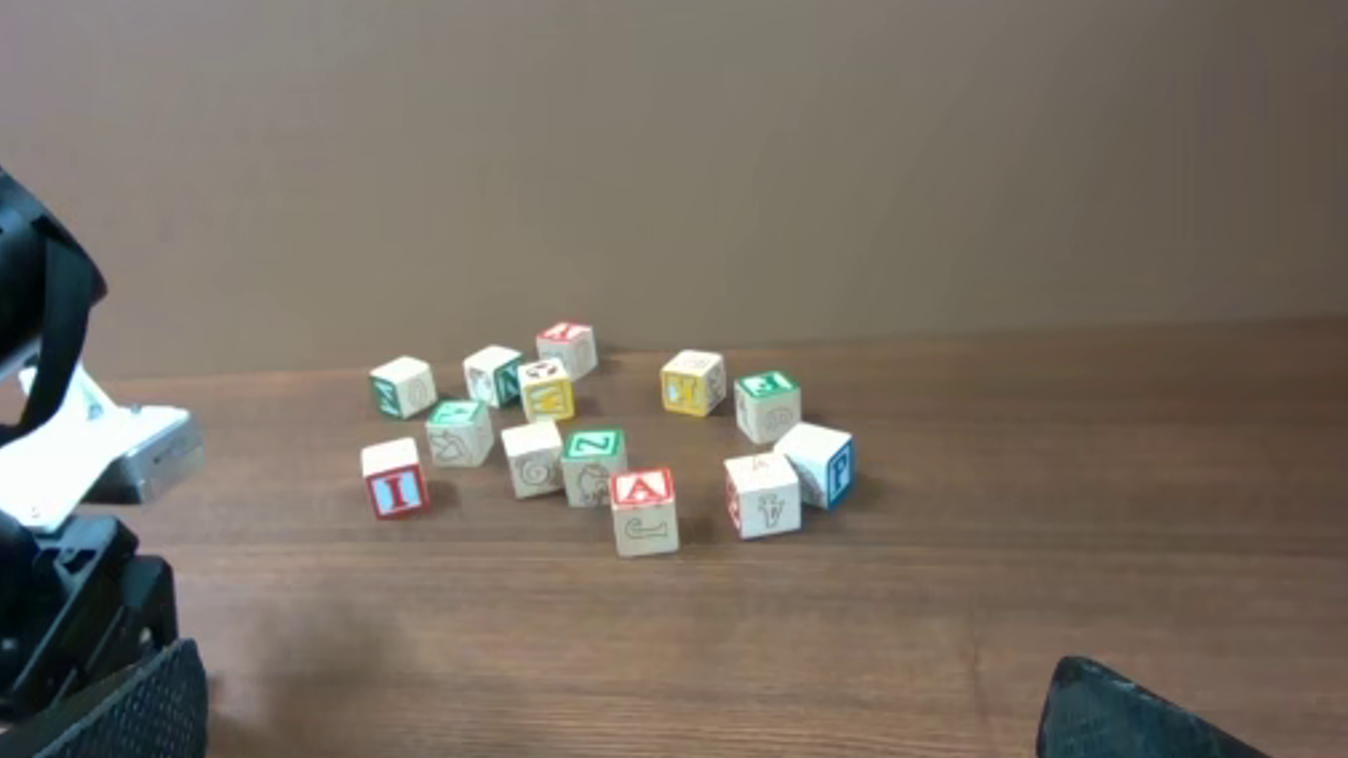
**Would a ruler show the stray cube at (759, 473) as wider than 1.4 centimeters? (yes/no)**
Yes

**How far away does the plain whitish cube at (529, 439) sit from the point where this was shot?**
48.0 centimeters

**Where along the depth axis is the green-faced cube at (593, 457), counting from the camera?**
45.7 centimeters

